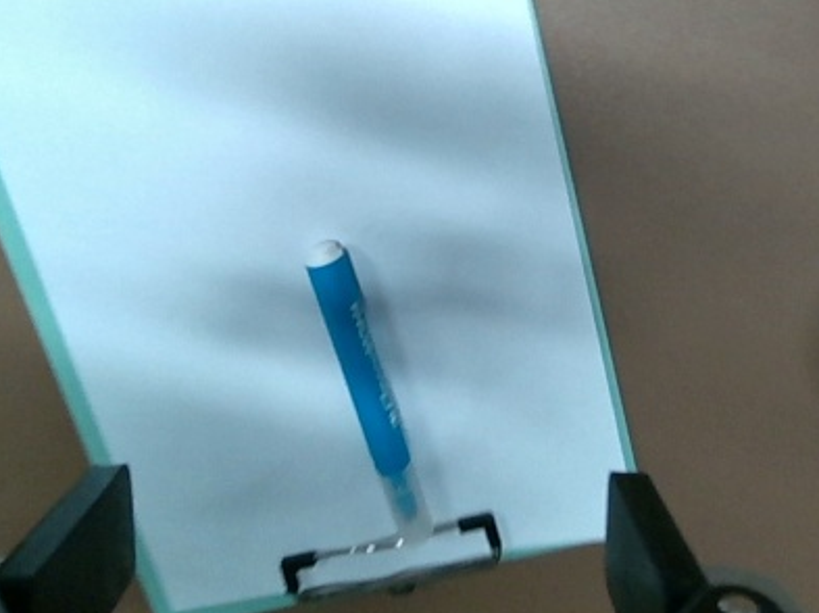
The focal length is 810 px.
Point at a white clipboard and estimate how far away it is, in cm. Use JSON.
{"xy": [238, 111], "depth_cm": 30.3}
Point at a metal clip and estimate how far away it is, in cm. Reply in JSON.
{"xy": [394, 553], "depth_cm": 34.6}
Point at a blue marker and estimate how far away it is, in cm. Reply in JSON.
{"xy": [367, 393], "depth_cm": 31.5}
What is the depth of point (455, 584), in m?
0.356
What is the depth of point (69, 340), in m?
0.327
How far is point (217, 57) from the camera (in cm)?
29.8
